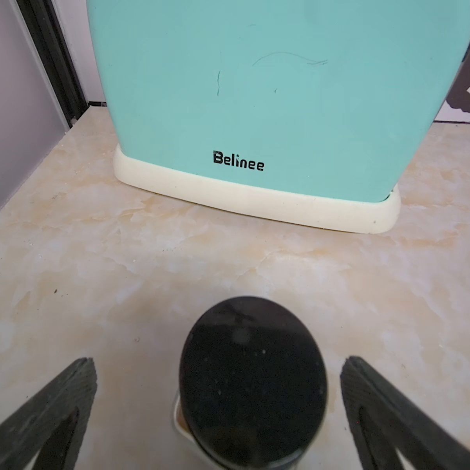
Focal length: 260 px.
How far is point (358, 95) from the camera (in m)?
0.159
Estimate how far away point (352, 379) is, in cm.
8.9
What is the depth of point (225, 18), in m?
0.150
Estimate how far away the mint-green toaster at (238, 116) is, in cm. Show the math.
True span ≈ 23.2 cm
Endpoints: (111, 116), (435, 116)
Span in pixels = 435 − 111 = 324 px
Distance from the camera = focal length × true span ÷ span in pixels = 260 × 23.2 ÷ 324 = 18.6 cm
